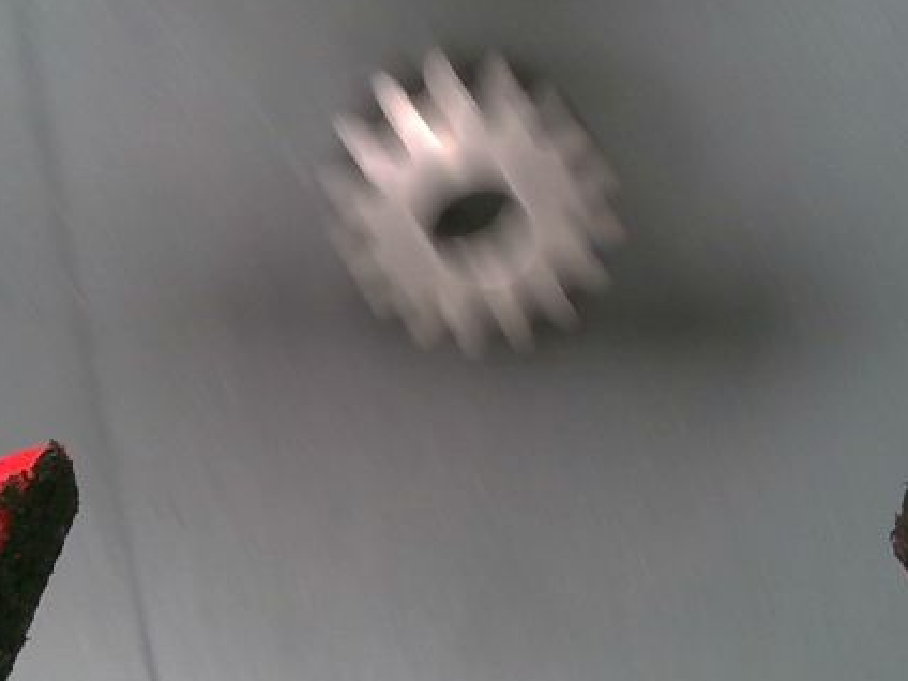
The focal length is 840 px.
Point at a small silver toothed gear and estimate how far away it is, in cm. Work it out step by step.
Position in the image: (495, 155)
Edges: (400, 84), (537, 318)
Size in the image = √((537 - 400)² + (318 - 84)²) = 271 px
Actual size ≈ 4.8 cm
Depth = focal length · actual size / size in the image = 840 · 4.8 / 271 = 14.9 cm
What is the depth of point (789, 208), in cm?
14.1
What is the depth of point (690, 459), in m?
0.165
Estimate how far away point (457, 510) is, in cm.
17.2
